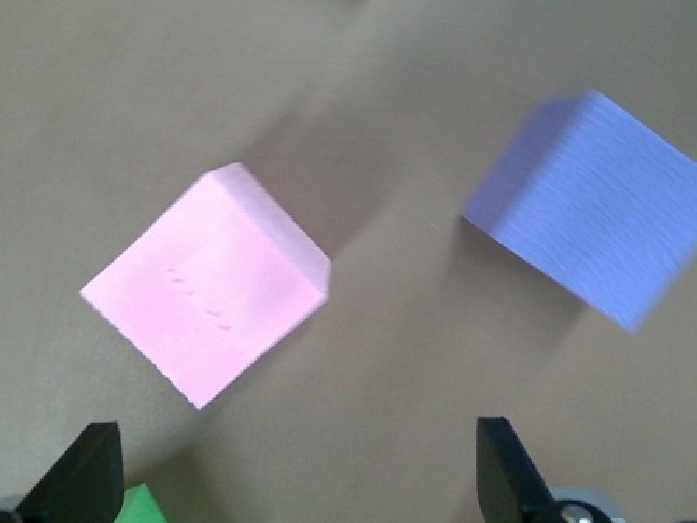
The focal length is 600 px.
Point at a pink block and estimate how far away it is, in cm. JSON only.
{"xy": [223, 276], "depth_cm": 20.9}
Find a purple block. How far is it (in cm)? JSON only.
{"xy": [590, 195], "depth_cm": 20.6}
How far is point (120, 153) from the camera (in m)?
0.262
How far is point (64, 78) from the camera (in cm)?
25.8
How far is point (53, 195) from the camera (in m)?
0.265
